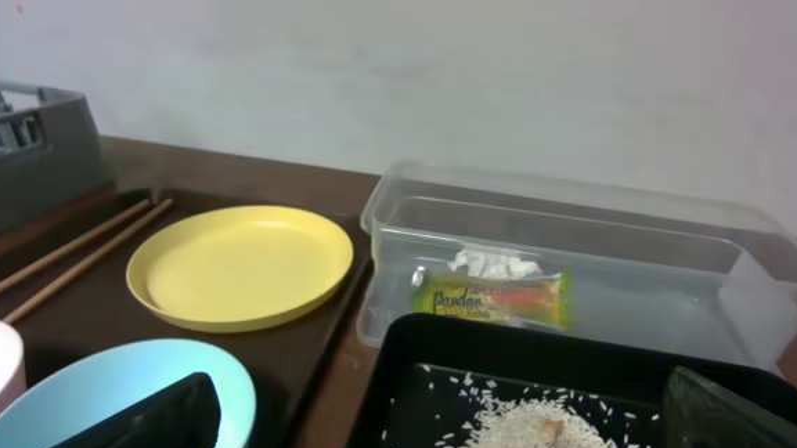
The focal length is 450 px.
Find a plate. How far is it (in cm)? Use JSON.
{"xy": [242, 267], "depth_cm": 40.1}
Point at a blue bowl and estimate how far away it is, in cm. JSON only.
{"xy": [116, 378], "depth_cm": 25.0}
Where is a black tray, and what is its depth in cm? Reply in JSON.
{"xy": [537, 361], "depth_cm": 30.6}
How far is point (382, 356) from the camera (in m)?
0.283
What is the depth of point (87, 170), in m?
0.521
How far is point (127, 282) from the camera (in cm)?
34.2
